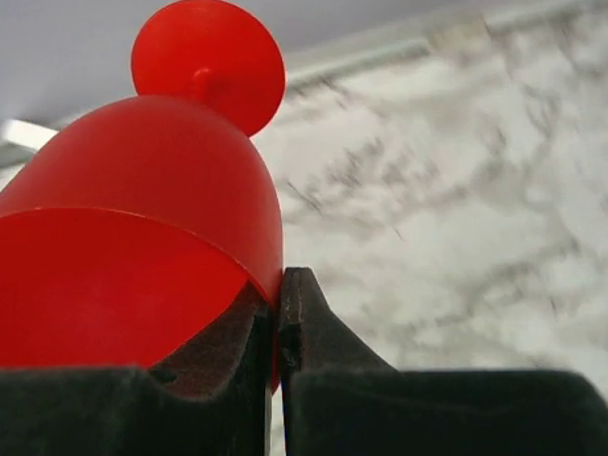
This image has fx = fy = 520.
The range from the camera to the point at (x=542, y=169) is 0.42 metres.
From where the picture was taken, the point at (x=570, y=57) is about 0.42 metres away.
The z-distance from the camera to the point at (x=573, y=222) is 0.41 metres.
